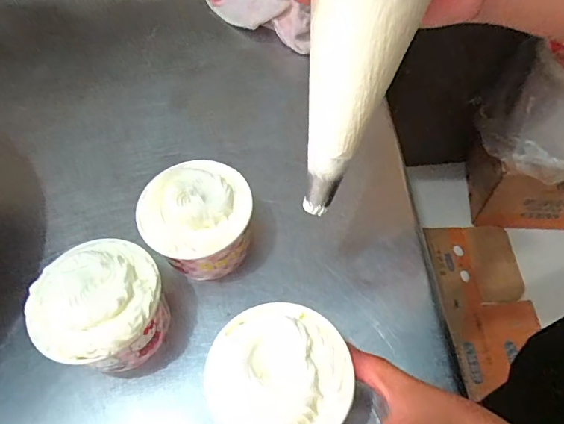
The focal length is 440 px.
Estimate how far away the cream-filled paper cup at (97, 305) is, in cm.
28.5
